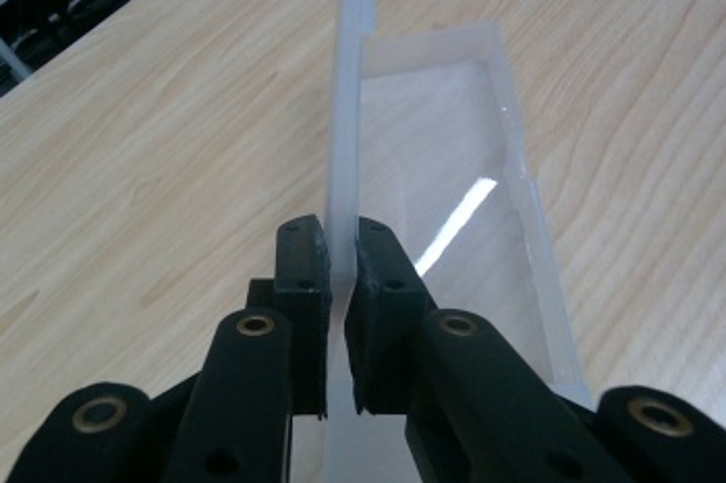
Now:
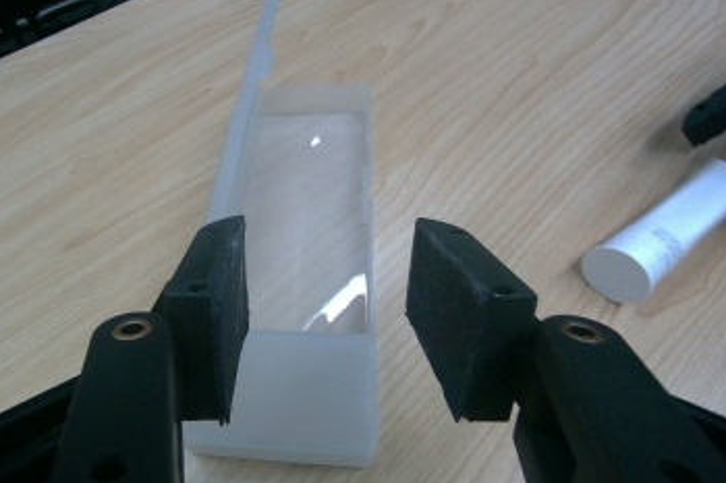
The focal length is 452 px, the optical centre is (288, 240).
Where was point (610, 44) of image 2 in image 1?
out of view
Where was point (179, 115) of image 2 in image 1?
[245, 112]
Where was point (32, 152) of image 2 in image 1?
[85, 181]
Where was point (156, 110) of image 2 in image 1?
[217, 110]
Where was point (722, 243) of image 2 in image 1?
out of view
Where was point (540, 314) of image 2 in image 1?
out of view
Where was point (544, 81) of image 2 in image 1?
out of view
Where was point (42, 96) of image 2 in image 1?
[86, 110]
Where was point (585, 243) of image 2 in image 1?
out of view
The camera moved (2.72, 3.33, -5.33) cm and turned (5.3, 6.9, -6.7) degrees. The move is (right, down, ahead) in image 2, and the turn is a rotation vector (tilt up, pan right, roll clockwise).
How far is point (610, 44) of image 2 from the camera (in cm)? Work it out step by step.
Same point in image 1: out of view, so can't triangulate
Depth ≈ 30.5 cm
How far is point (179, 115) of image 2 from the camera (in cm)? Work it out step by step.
Same point in image 1: (245, 112)
Lens distortion: small
Without the rotation = (245, 112) rotated by (-5.3, -6.9, 6.7) degrees = (204, 147)
Disparity in y = 147 - 115 = 32 px
Pixels from centre = 147 - 240 = -93 px
Depth = (focal length · move down - pixels from centre · move ahead) / disparity = (452 · 3.33 - (-93) · (-5.33)) / 32 = (1505.16 - 495.69) / 32 = 1009.47 / 32 = 31.5 cm
